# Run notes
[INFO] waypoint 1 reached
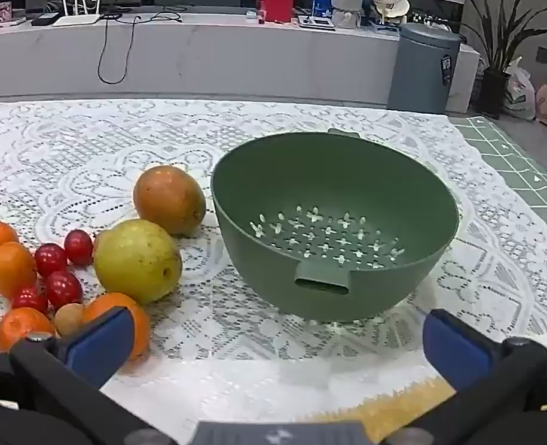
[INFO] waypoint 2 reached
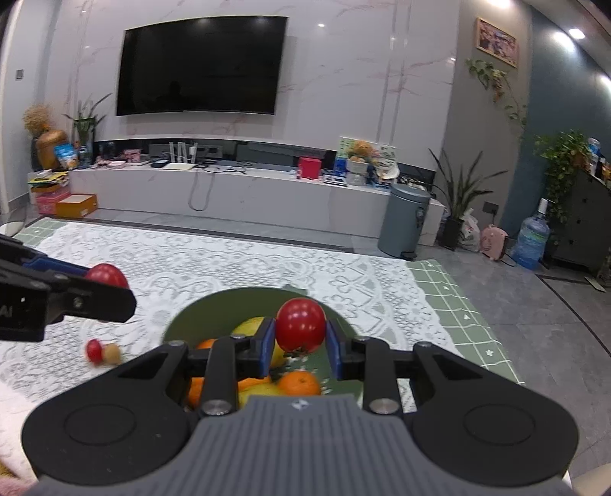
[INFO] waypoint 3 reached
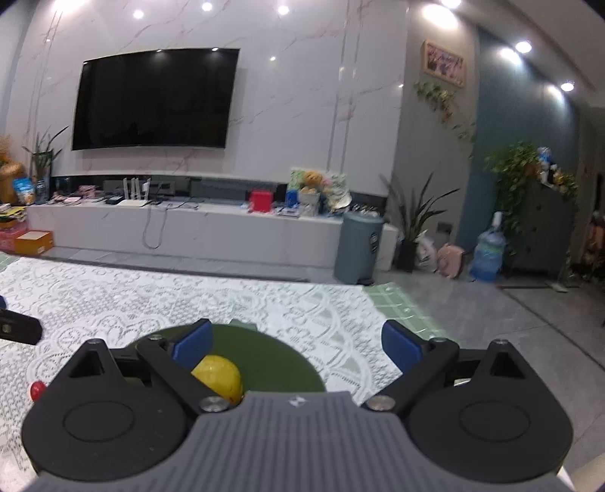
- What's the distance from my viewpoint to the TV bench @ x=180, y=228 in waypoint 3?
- 1644 mm
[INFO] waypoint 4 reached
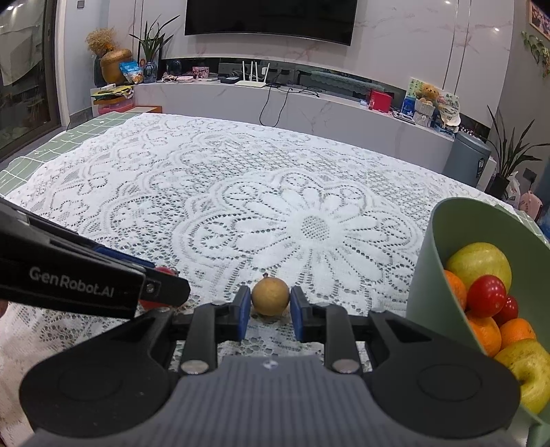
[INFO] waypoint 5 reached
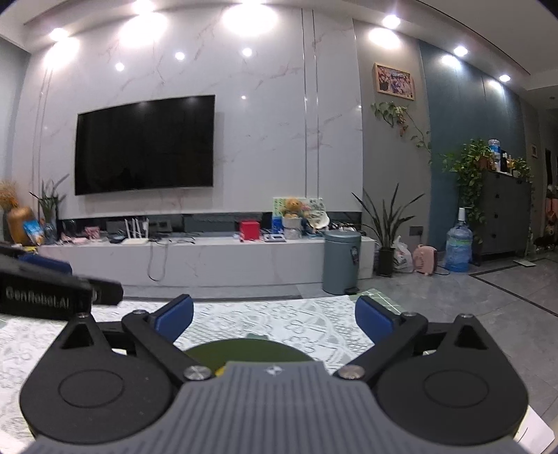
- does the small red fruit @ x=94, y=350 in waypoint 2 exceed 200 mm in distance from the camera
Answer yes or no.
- yes
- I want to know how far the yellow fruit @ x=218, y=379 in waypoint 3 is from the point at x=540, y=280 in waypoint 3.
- 3329 mm
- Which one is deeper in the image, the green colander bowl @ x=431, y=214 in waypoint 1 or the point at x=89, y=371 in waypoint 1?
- the green colander bowl @ x=431, y=214 in waypoint 1
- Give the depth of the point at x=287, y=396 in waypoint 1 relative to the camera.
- 285 mm
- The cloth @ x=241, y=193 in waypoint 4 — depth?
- 282 mm
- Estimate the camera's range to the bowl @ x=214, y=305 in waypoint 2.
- 313 mm
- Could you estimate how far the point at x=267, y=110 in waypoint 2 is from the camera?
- 1650 mm
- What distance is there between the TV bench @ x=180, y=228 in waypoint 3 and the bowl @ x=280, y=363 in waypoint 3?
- 1564 mm
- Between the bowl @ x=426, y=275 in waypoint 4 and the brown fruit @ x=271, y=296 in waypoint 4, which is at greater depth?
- the brown fruit
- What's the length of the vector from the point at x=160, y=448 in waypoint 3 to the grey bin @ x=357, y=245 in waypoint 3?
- 1608 mm
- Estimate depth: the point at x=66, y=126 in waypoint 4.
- 1806 mm
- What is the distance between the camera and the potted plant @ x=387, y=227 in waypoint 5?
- 1945 mm
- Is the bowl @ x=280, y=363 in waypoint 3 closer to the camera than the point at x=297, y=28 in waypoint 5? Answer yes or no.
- yes
